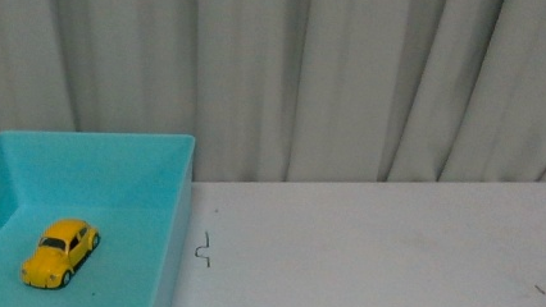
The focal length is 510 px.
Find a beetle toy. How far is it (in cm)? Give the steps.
Location: (59, 252)
Opposite edges: (33, 286), (83, 221)
Span in pixels = sqrt((83 - 33)**2 + (286 - 221)**2) = 82 px
Actual span ~ 8.0 cm
Depth = focal length * actual span / span in pixels = 510 * 8.0 / 82 = 49.8 cm
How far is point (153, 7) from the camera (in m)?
0.552
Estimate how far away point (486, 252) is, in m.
0.580
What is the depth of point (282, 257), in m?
0.564
